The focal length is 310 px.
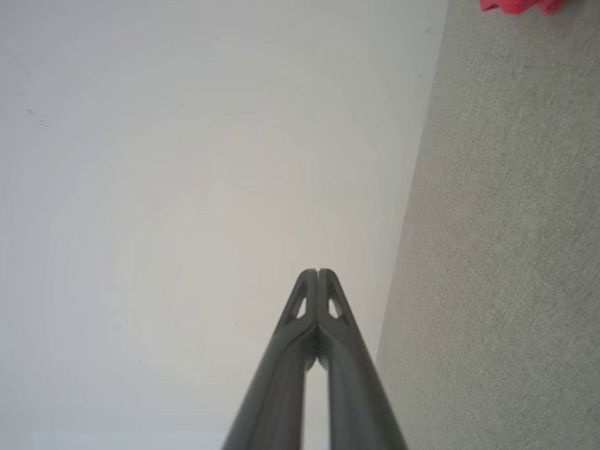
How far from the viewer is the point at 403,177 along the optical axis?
0.55m

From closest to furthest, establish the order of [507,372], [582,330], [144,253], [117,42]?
[582,330]
[507,372]
[117,42]
[144,253]

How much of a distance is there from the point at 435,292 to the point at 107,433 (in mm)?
928

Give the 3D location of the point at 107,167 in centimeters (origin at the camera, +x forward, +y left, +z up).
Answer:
(53.0, 32.4, 9.8)

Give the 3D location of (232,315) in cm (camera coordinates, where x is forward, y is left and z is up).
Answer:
(66.2, 14.3, -19.2)

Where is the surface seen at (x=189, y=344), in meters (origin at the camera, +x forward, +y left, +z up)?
(0.693, 0.244, -0.266)

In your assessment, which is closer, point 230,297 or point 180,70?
point 180,70

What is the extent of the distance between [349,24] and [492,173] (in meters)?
0.39

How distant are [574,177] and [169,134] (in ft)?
1.74

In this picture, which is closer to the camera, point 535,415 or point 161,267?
point 535,415

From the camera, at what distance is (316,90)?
49.9 cm

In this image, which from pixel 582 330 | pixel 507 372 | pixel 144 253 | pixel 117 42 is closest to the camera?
pixel 582 330

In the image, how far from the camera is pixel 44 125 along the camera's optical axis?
494 mm

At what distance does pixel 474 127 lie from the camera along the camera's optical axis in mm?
230

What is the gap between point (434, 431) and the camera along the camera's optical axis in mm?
289

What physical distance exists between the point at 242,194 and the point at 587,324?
0.50 metres

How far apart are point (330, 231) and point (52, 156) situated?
0.49m

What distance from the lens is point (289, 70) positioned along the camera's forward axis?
487 millimetres

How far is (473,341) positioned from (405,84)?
432mm

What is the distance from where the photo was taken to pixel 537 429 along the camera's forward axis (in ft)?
0.53

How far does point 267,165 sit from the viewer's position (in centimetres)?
53.9

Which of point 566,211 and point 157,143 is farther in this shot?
point 157,143

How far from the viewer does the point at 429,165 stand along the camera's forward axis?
31.7cm
